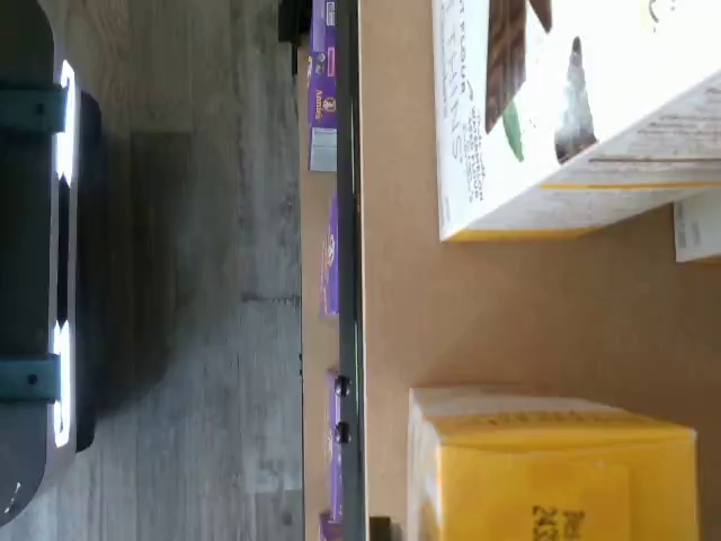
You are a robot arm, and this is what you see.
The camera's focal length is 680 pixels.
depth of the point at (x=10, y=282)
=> Approximately 606 millimeters
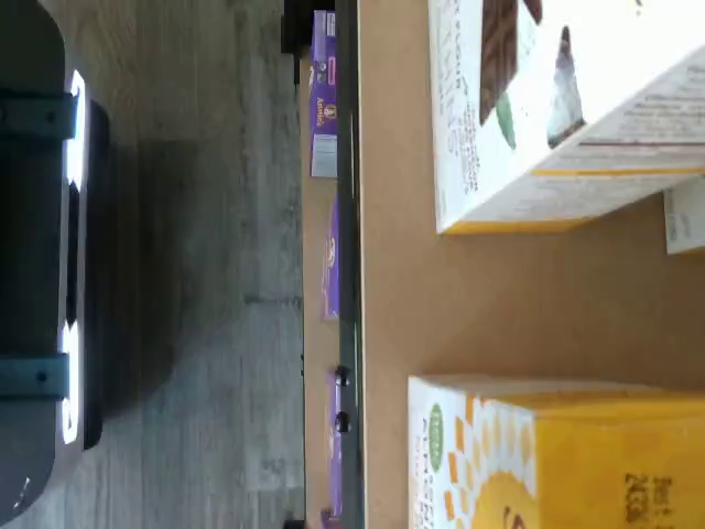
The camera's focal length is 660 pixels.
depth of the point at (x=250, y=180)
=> Approximately 988 millimeters
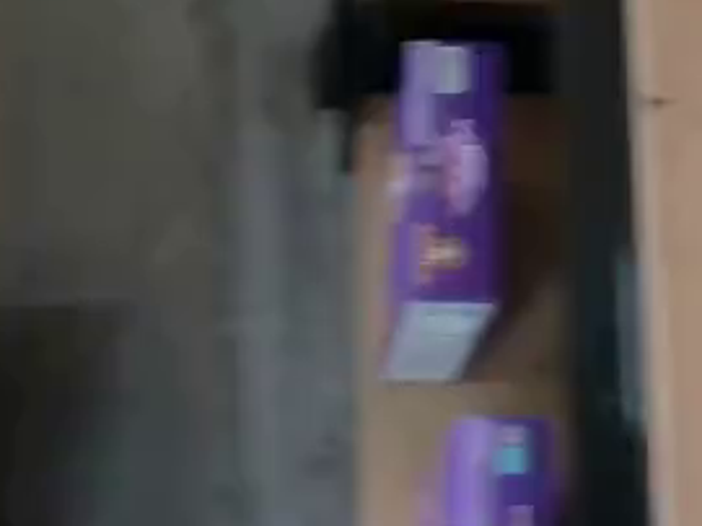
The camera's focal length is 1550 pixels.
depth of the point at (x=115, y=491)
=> Approximately 1004 millimeters
